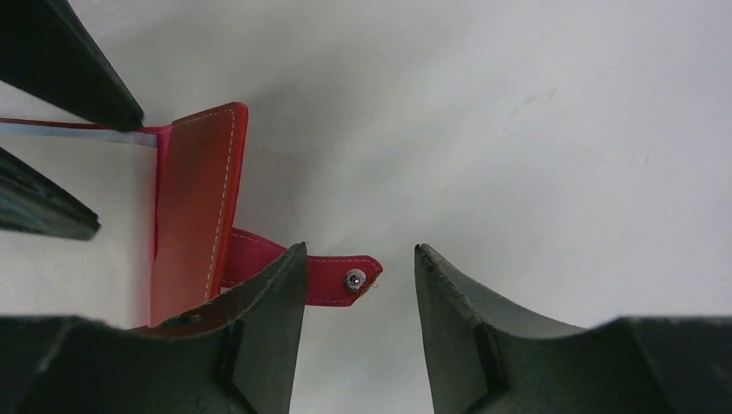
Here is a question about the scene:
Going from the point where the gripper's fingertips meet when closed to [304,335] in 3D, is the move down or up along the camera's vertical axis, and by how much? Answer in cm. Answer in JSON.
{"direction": "down", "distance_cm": 4.8}

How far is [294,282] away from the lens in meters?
0.12

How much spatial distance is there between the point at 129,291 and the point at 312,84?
0.13m

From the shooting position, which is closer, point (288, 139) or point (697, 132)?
point (288, 139)

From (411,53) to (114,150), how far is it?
15.5 cm

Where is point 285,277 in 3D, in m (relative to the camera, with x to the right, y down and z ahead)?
(-0.022, 0.019, 0.105)

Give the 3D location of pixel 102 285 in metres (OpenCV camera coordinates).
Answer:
(-0.122, 0.036, 0.172)

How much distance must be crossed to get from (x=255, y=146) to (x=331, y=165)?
0.127ft

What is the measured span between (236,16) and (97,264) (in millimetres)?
135

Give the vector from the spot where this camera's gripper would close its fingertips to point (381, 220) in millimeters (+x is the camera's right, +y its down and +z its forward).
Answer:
(11, -10, 48)

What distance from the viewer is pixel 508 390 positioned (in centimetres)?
5.7

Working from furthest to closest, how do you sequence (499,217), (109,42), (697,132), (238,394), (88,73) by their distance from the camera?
(697,132) > (499,217) > (109,42) > (88,73) > (238,394)

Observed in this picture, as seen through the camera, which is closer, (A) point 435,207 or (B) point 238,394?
(B) point 238,394

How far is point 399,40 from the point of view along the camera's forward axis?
7.83 inches

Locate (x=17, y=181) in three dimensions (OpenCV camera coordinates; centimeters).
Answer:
(-8.6, -0.7, 9.2)

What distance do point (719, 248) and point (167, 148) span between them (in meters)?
0.33

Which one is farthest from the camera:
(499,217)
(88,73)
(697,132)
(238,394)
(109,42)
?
(697,132)

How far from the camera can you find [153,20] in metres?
0.17

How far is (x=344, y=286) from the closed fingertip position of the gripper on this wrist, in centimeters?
4.4

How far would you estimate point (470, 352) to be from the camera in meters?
0.07

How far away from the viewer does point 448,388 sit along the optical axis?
0.09 metres

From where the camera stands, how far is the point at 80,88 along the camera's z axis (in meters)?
0.12

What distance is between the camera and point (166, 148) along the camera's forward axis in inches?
6.51

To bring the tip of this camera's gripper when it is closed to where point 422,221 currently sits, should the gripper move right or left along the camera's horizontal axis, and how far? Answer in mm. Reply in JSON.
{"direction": "right", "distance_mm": 33}

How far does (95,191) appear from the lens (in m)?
0.17

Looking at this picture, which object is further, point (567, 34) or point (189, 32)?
point (567, 34)

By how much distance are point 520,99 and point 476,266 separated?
0.325ft
